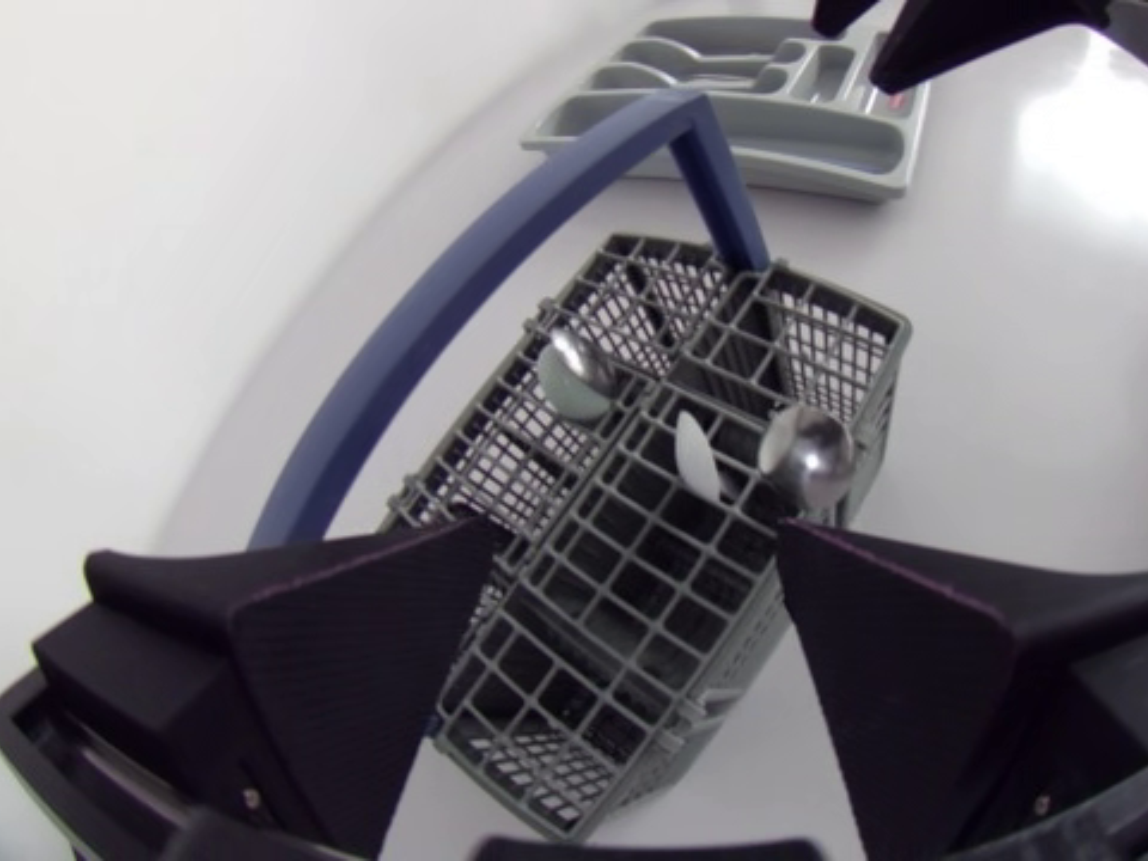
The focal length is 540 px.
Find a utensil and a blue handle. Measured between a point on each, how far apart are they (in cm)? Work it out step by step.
Utensil: at (804, 462), depth ≈ 14.1 cm
Blue handle: at (673, 118), depth ≈ 13.9 cm
Difference across the image ≈ 10.2 cm
Depth difference = 14.1 - 13.9 = 0.2 cm
Straight-line distance = √(difference across the image² + depth difference²) = √(10.2² + 0.2²) = 10.2 cm
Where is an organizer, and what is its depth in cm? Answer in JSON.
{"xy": [821, 132], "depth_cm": 40.6}
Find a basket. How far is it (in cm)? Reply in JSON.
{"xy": [630, 618], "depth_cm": 16.3}
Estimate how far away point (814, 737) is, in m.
0.213
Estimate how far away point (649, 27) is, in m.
0.572
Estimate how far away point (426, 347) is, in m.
0.107
